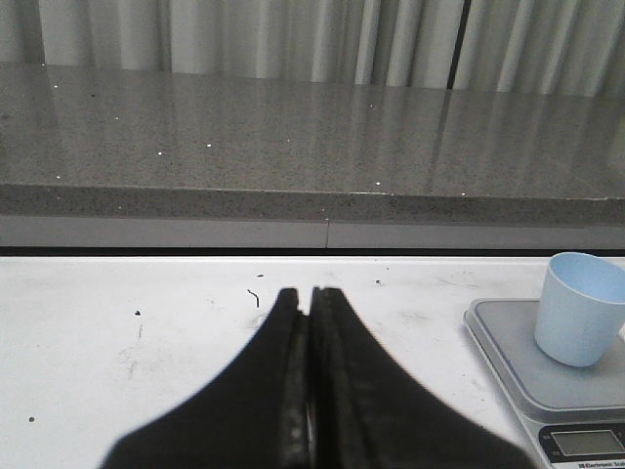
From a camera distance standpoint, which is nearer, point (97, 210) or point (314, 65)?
point (97, 210)

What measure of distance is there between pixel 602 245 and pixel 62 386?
69.1cm

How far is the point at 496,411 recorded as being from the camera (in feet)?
1.415

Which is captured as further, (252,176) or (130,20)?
(130,20)

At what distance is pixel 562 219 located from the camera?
2.121 feet

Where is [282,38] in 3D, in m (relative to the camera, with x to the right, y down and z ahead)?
(-0.070, -0.399, 1.103)

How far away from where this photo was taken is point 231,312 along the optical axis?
1.721 feet

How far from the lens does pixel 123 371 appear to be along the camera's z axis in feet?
1.442

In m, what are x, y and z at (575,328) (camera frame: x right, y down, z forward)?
(0.224, 0.099, 0.413)

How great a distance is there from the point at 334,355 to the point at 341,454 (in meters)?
0.024

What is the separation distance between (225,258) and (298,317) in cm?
52.2

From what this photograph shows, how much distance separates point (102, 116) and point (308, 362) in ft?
2.578

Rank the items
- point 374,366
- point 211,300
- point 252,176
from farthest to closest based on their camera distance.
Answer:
point 252,176
point 211,300
point 374,366

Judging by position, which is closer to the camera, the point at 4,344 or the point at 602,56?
the point at 4,344

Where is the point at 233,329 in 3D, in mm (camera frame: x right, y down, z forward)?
(-83, 122, 500)

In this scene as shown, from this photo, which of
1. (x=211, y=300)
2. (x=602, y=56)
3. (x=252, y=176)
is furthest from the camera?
(x=602, y=56)

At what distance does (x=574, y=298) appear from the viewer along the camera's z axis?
397 millimetres

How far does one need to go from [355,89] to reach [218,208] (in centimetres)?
61.9

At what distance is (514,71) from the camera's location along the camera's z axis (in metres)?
1.173

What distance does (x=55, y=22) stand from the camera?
101.2 cm

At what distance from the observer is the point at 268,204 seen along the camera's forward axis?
59.1cm

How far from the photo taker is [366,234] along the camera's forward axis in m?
0.629

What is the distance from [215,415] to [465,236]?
2.051 feet
